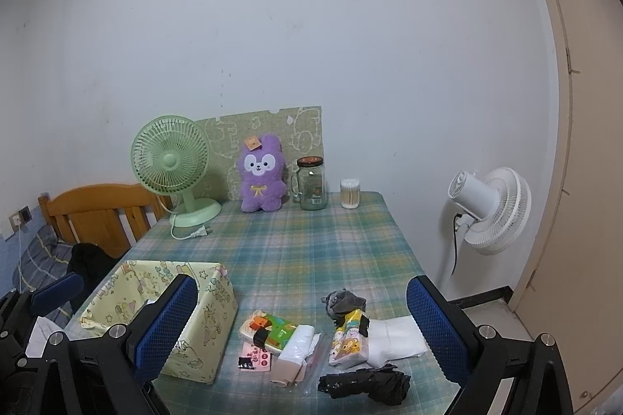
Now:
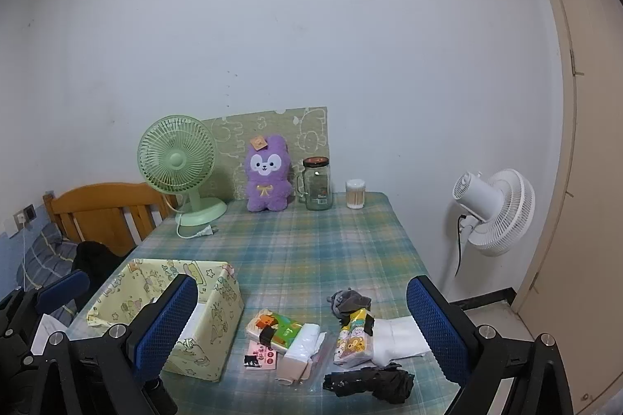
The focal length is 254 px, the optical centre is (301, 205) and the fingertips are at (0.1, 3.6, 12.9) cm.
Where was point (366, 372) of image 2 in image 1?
[361, 374]
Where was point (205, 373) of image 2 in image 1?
[198, 375]
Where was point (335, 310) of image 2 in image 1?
[329, 310]
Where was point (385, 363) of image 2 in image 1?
[381, 364]
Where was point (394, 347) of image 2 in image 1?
[389, 348]
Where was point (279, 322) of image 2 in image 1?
[272, 323]
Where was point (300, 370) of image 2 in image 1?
[294, 372]
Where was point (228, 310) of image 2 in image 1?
[222, 311]
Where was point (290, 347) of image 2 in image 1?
[284, 349]
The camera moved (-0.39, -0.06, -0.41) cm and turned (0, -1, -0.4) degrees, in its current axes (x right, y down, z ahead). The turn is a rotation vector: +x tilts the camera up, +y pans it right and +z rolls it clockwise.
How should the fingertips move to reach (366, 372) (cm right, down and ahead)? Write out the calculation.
In image 1: (361, 374)
Lens distortion: too large to triangulate
Estimated depth ≈ 23.8 cm
Right of the camera ≈ 7.5 cm
Down from the camera ≈ 19.2 cm
From the fingertips = (right, down, depth) - fingertips = (7.5, 19.2, 23.8) - (0.1, 3.6, 12.9) = (7.4, 15.6, 10.9) cm
Between the fingers? no
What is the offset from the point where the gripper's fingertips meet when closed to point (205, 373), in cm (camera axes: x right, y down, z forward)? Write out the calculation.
In image 1: (198, 375)
Lens distortion: too large to triangulate
Estimated depth ≈ 24.9 cm
Right of the camera ≈ -12.0 cm
Down from the camera ≈ 21.0 cm
From the fingertips = (right, down, depth) - fingertips = (-12.0, 21.0, 24.9) - (0.1, 3.6, 12.9) = (-12.1, 17.4, 12.0) cm
Between the fingers? no
